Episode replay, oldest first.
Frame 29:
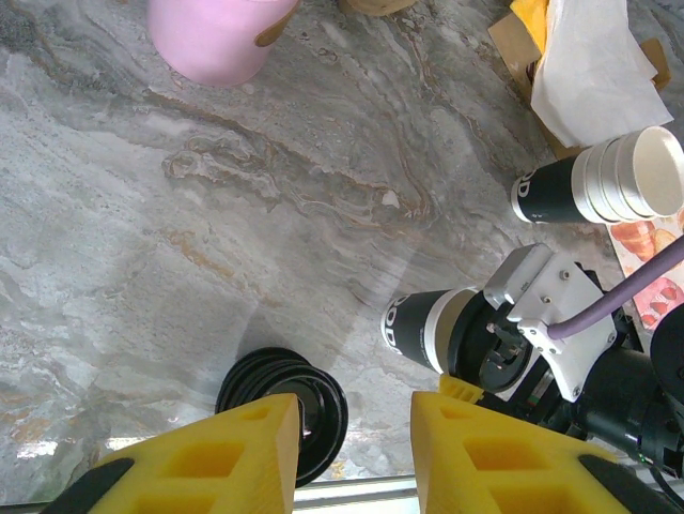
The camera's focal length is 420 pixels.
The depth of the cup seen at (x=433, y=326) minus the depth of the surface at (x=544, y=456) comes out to 11.1 inches.
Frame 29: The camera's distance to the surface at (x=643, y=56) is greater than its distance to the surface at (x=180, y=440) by 20.5 inches.
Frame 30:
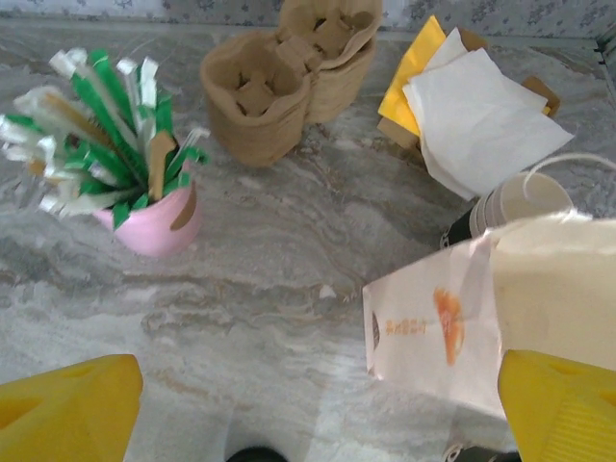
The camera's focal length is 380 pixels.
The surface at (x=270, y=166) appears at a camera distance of 20.8 inches.
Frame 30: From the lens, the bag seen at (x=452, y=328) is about 10.8 inches away.
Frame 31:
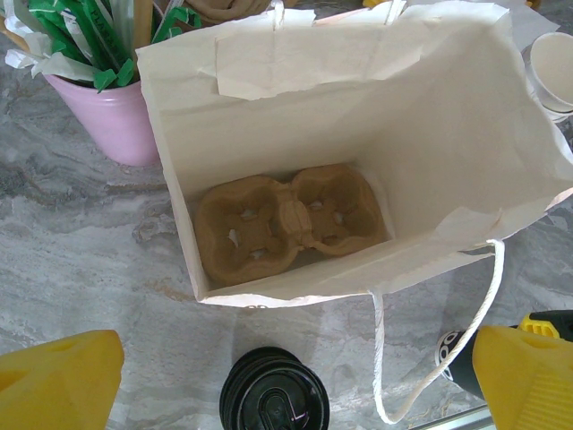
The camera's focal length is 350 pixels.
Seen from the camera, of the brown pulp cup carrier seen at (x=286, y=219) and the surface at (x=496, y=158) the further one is the brown pulp cup carrier seen at (x=286, y=219).
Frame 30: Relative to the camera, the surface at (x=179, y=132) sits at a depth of 20.4 inches.
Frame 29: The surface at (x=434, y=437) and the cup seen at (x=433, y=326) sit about 11.1 inches from each other.
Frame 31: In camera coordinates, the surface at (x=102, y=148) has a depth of 15.0 inches.
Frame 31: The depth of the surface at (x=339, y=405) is 15.6 inches.
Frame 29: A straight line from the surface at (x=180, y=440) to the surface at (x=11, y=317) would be 13.0 inches long.
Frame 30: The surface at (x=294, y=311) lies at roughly 18.7 inches from the camera.
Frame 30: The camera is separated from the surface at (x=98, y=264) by 17.8 inches.
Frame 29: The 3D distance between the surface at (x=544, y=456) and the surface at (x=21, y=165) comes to 15.3 inches.
